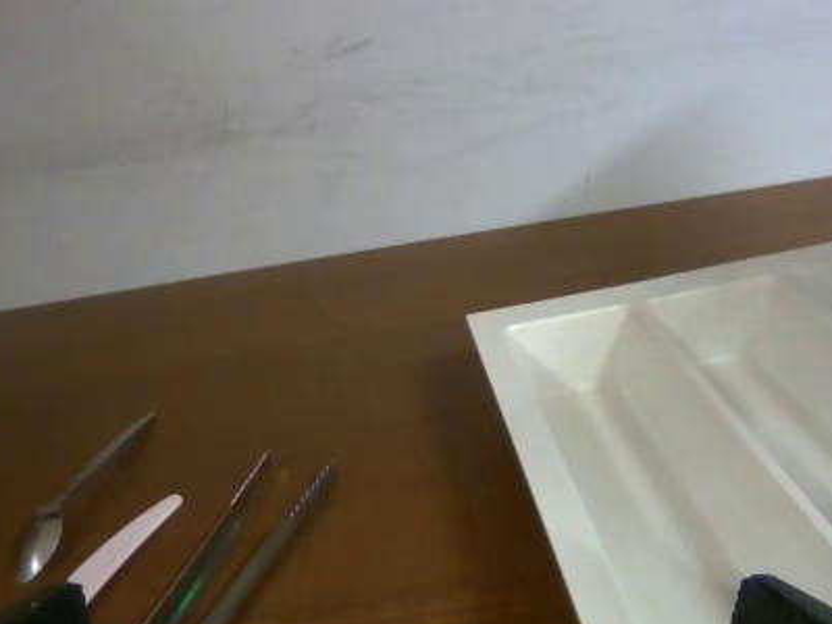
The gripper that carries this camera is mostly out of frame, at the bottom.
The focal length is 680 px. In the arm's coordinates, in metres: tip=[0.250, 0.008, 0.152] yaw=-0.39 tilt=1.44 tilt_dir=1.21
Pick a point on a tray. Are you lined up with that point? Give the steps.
Tray: pixel (743, 448)
Spot straight below the gripper: below the picture
Error right in the picture: about 0.120 m
Error up in the picture: about 0.161 m
Picture right, in the arm's axes = (cos(yaw), sin(yaw)) = (cos(-0.39), sin(-0.39)) = (0.925, -0.380)
Picture up, in the arm's axes = (-sin(yaw), cos(yaw)) = (0.380, 0.925)
Move = error right * picture right + error up * picture up = 0.120 * (0.925, -0.380) + 0.161 * (0.380, 0.925) = (0.172, 0.103) m
New position = tip + move = (0.250, 0.008) + (0.172, 0.103) = (0.422, 0.111) m
Distance to move = sqrt(0.172^2 + 0.103^2) = 0.200 m
Lined up (within 0.02 m)? 0.200 >= 0.02, so no
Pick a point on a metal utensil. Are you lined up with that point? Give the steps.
Metal utensil: pixel (42, 537)
Spot straight below the gripper: below the picture
Error right in the picture: about -0.234 m
Error up in the picture: about 0.195 m
Picture right, in the arm's axes = (cos(yaw), sin(yaw)) = (cos(-0.39), sin(-0.39)) = (0.925, -0.380)
Picture up, in the arm's axes = (-sin(yaw), cos(yaw)) = (0.380, 0.925)
Move = error right * picture right + error up * picture up = -0.234 * (0.925, -0.380) + 0.195 * (0.380, 0.925) = (-0.142, 0.269) m
New position = tip + move = (0.250, 0.008) + (-0.142, 0.269) = (0.108, 0.277) m
Distance to move = sqrt((-0.142)^2 + 0.269^2) = 0.304 m
Lined up (within 0.02 m)? 0.304 >= 0.02, so no
